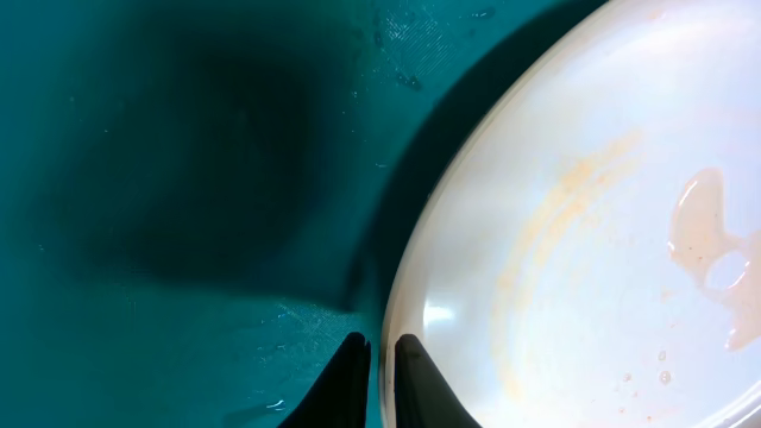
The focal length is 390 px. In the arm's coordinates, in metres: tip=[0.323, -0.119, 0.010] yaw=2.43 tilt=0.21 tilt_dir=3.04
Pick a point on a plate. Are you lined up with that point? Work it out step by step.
Plate: pixel (577, 291)
Going straight down, the gripper lands at: (372, 327)
Gap right in the image: about 0.060 m
Gap up in the image: about 0.007 m
Image right, in the arm's axes = (cos(yaw), sin(yaw)) = (cos(2.43), sin(2.43)) = (-0.757, 0.653)
Image up, in the arm's axes = (-sin(yaw), cos(yaw)) = (-0.653, -0.757)
Move = gap right * image right + gap up * image up = 0.060 * (-0.757, 0.653) + 0.007 * (-0.653, -0.757) = (-0.050, 0.034) m
Goal = tip + move = (0.323, -0.119) + (-0.050, 0.034) = (0.273, -0.085) m
Distance to move = sqrt((-0.050)^2 + 0.034^2) = 0.060 m
Lined up (within 0.02 m)? 0.060 >= 0.02, so no
